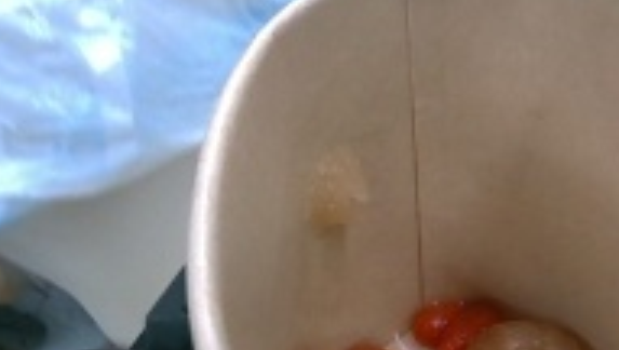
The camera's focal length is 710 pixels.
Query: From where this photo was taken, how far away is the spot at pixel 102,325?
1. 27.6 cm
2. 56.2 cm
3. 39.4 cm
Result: 3. 39.4 cm
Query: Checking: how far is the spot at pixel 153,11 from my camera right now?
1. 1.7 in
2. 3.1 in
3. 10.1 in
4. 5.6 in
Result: 3. 10.1 in
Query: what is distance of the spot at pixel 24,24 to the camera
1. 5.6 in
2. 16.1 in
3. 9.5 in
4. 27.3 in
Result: 3. 9.5 in
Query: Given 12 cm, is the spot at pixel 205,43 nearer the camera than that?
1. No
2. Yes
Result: 1. No
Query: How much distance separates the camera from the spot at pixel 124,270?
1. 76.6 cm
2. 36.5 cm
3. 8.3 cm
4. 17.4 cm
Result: 2. 36.5 cm
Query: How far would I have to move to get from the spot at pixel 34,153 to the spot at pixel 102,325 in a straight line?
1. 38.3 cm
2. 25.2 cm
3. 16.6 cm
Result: 3. 16.6 cm
